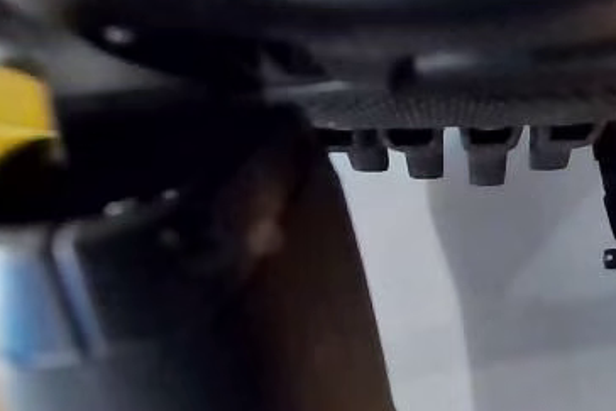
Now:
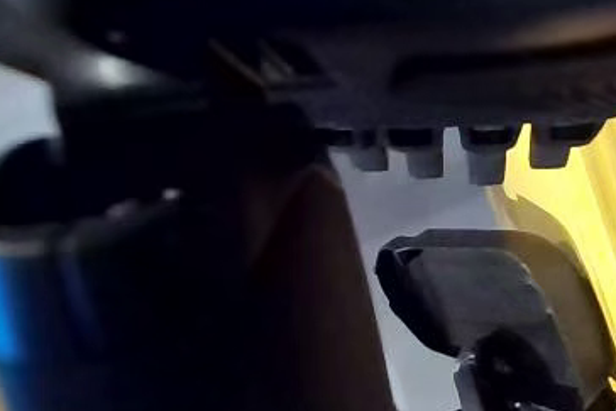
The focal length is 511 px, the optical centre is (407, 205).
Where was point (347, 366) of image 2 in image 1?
on the gripper
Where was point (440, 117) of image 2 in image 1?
on the gripper
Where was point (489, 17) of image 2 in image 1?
on the gripper
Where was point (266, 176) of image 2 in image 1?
on the gripper
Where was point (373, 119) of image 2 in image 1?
on the gripper
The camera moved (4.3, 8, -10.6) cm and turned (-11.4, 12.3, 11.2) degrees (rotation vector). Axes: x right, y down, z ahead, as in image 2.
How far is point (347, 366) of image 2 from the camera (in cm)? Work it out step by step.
In image 1: it moves with the camera, so can't triangulate
Estimated depth ≈ 6.3 cm
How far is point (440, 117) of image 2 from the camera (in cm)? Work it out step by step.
In image 1: it moves with the camera, so can't triangulate
Estimated depth ≈ 7.2 cm
